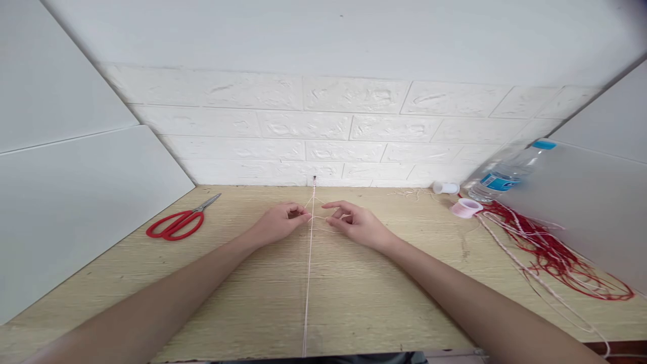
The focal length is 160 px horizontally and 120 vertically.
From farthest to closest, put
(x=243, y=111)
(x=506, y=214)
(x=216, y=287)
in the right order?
(x=506, y=214), (x=243, y=111), (x=216, y=287)

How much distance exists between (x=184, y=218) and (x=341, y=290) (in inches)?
15.12

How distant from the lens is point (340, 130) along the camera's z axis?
0.36 meters

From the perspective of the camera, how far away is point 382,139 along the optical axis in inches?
14.91

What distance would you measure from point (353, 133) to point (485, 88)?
266 millimetres

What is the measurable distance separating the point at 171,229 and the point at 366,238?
0.40 metres

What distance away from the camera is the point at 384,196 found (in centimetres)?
46.5

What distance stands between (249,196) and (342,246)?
0.30m

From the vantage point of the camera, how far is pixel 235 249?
9.88 inches

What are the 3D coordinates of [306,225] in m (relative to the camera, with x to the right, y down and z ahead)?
(-0.047, 0.129, 0.359)

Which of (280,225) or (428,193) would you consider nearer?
(280,225)

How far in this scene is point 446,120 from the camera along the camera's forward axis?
35.1 centimetres

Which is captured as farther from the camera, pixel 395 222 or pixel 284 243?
pixel 395 222

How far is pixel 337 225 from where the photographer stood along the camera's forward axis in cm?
30.9

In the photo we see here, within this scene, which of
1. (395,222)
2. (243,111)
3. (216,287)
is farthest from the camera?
(395,222)

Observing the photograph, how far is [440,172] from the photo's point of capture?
475 millimetres

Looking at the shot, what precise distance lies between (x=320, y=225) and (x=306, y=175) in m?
0.19

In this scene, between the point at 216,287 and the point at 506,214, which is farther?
the point at 506,214

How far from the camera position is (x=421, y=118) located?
345mm

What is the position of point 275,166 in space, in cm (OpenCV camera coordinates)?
(-14.0, -5.6, 43.1)

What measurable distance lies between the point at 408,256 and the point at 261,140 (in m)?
0.41

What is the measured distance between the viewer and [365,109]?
0.32 m

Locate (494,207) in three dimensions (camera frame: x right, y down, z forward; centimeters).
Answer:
(47.3, 9.3, 45.0)
